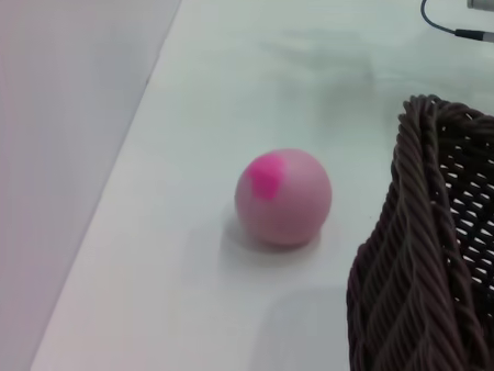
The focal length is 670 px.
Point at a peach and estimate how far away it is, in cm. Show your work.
Location: (281, 198)
Endpoints: (283, 149), (283, 247)
Apparent span = 247 − 149 = 98 px
Real span ≈ 6.5 cm
Distance = focal length × real span ÷ apparent span = 670 × 6.5 ÷ 98 = 44.4 cm
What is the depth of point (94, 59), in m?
0.473
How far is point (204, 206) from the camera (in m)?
0.484
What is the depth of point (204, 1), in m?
0.749
